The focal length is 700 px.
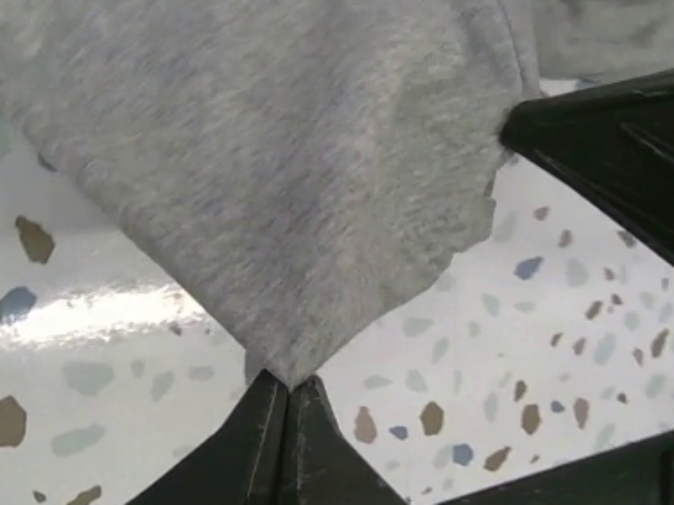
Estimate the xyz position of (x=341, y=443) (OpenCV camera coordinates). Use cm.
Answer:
(0.1, 2.8, 10.1)

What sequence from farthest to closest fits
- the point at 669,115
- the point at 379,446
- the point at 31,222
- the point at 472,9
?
the point at 379,446, the point at 31,222, the point at 472,9, the point at 669,115

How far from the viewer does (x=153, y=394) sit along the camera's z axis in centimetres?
29.0

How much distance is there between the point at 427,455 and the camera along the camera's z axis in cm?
36.6

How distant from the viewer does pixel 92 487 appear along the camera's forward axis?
0.283 metres

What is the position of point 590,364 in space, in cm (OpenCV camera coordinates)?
(15.1, 6.7, 41.6)

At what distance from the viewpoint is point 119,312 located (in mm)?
279

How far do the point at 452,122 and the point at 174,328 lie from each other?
0.145 m

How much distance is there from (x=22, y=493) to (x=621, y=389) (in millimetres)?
341

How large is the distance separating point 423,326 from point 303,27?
0.176 metres

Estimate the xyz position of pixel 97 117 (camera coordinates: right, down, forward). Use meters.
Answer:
(-0.073, -0.041, 0.213)

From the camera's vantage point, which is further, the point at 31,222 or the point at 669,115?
the point at 31,222

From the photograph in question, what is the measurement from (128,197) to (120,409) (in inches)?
4.64

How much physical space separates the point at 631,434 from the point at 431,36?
0.330m

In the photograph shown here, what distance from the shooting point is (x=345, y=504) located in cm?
7.9

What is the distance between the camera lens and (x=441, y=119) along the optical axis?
0.218m

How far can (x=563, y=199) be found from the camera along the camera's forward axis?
0.386 metres

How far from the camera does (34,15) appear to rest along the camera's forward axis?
215mm

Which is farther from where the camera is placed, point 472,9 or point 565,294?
point 565,294

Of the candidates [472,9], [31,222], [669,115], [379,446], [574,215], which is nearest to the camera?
[669,115]

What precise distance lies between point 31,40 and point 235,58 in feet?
0.206

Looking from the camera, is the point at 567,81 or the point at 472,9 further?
the point at 567,81

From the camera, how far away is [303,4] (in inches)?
9.08
